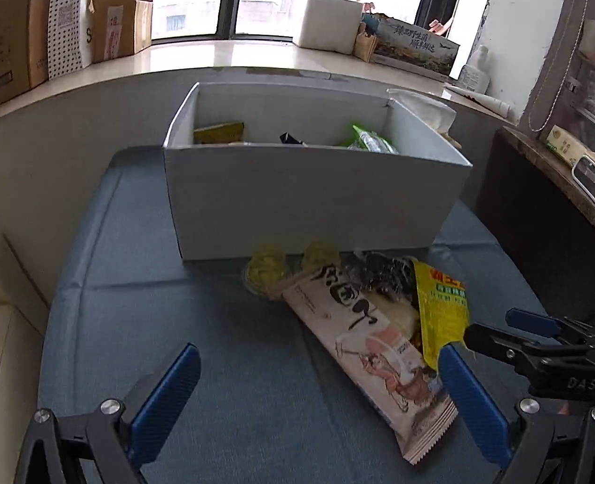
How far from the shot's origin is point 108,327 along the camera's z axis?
0.673ft

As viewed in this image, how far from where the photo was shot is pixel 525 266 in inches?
38.05

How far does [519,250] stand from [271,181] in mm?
1283

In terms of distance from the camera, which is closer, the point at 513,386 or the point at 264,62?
the point at 513,386

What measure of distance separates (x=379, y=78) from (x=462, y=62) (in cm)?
56.7

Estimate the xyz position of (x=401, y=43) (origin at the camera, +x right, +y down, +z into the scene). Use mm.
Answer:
(283, -582, 656)

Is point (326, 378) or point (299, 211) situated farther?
point (299, 211)

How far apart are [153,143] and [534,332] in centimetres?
59.1

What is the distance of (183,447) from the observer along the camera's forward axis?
0.151 metres

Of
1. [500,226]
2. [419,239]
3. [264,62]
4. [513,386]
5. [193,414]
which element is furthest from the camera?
[500,226]

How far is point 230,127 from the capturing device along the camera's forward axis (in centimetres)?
36.6

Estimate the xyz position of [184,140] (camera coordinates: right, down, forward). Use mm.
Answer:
(-119, -107, 275)

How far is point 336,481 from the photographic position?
0.478ft

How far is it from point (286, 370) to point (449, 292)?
0.171m

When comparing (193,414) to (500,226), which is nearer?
(193,414)

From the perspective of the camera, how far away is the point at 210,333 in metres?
0.220

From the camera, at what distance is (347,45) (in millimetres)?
702

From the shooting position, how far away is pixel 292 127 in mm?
397

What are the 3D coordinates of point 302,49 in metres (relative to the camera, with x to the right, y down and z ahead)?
(0.002, -0.530, 0.669)

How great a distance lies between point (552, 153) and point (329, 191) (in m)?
0.753

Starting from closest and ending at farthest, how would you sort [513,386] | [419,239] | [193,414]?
[193,414], [513,386], [419,239]

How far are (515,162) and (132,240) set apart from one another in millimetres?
939

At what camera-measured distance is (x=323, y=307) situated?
22.5 centimetres
